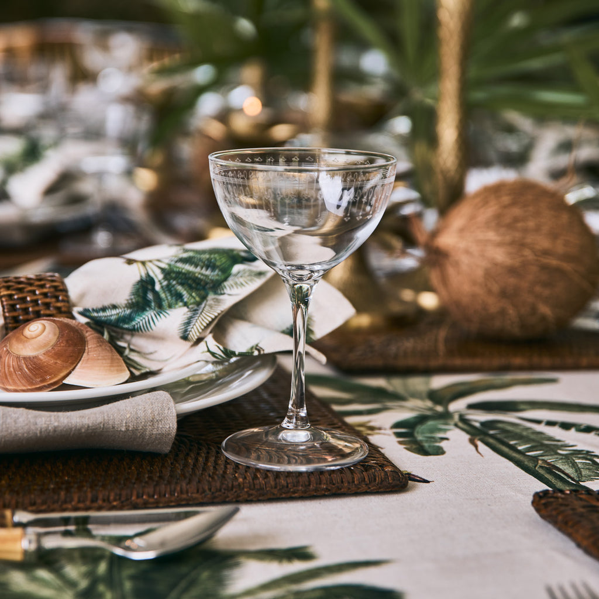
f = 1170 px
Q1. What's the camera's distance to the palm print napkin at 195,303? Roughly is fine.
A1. It's about 0.62 m away.

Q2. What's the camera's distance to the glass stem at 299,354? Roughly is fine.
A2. It's about 0.56 m away.

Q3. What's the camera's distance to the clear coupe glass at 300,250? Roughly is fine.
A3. It's about 0.53 m away.

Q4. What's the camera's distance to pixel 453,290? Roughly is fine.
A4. It's about 0.78 m away.

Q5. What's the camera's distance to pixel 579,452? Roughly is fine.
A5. It's about 0.58 m away.

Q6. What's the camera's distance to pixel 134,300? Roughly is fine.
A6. It's about 0.62 m away.

